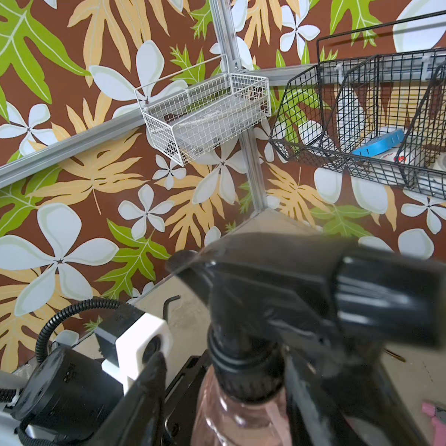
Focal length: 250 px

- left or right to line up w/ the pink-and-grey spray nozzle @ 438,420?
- right
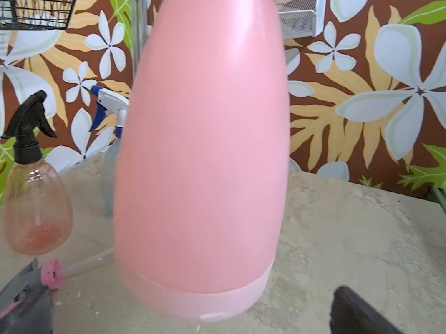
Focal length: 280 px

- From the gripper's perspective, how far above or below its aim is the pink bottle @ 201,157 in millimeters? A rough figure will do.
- up 36 mm
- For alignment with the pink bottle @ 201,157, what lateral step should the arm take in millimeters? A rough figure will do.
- right 3 mm
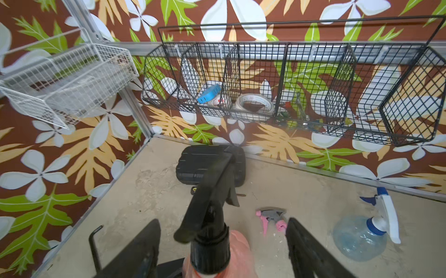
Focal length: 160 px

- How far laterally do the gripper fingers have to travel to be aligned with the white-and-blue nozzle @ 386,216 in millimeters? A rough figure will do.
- right 315 mm
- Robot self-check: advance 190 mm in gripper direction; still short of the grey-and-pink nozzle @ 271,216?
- yep
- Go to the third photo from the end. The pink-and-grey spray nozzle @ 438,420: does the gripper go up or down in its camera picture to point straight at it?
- down
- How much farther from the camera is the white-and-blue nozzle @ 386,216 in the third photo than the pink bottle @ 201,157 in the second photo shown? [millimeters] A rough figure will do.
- 194 mm
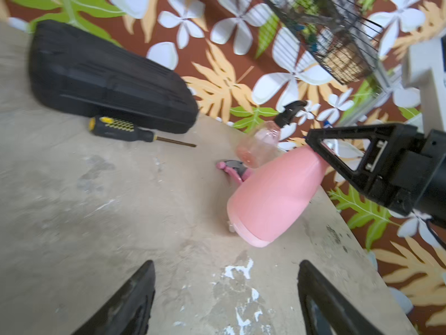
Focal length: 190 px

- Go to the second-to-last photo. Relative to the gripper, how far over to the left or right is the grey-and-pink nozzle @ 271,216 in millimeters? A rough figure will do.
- right 147 mm
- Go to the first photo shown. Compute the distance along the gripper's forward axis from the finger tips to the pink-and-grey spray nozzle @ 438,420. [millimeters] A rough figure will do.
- roughly 135 mm
